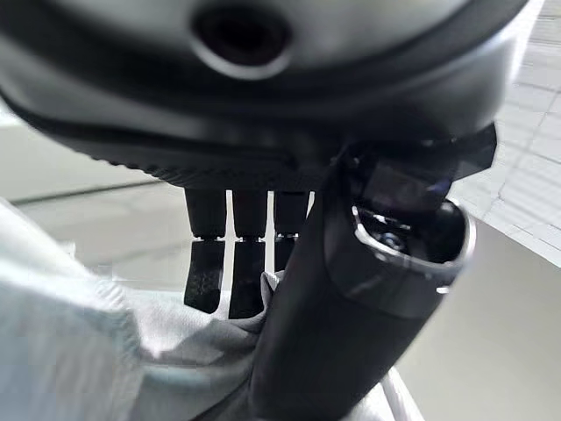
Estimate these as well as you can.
(1) How far is the surface at [223, 171] from where the picture was taken? Measure in metres.
Solution: Its depth is about 0.08 metres.
(2) Tell me the distance from the viewpoint to the surface at [65, 110]. Measure in metres.
Solution: I'd estimate 0.06 metres.
(3) Tell me how far it is between the surface at [440, 282] and the surface at [341, 323]. Measure in metres.
Solution: Approximately 0.03 metres.
(4) Camera-to-surface at [375, 150] range? Measure in metres.
Solution: The camera is 0.06 metres from the surface at [375, 150].
(5) The surface at [440, 282] is how far from the camera? Measure in metres.
Solution: 0.06 metres from the camera.
